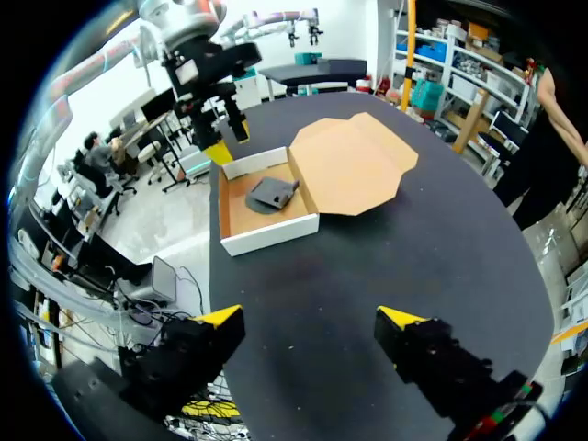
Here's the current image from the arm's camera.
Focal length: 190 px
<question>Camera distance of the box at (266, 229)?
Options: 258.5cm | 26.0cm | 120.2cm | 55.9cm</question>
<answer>26.0cm</answer>
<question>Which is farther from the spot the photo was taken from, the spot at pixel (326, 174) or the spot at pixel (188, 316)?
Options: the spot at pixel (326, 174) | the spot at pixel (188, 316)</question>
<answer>the spot at pixel (188, 316)</answer>
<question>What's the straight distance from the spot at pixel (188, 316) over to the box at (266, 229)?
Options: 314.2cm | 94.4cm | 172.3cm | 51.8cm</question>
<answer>94.4cm</answer>
